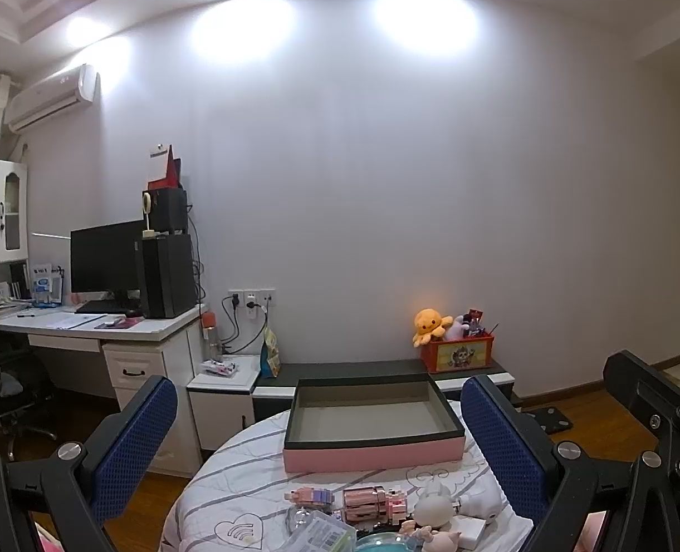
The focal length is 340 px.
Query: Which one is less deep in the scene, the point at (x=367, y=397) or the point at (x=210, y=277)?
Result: the point at (x=367, y=397)
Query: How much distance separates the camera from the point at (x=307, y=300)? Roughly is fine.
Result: about 167 centimetres
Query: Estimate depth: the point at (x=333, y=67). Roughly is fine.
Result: about 156 centimetres
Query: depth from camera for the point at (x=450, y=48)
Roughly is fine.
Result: about 155 centimetres
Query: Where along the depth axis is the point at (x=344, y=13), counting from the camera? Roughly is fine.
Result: about 152 centimetres
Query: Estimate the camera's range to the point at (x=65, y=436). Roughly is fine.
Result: about 133 centimetres
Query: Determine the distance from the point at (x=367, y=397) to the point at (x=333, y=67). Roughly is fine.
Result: about 161 centimetres
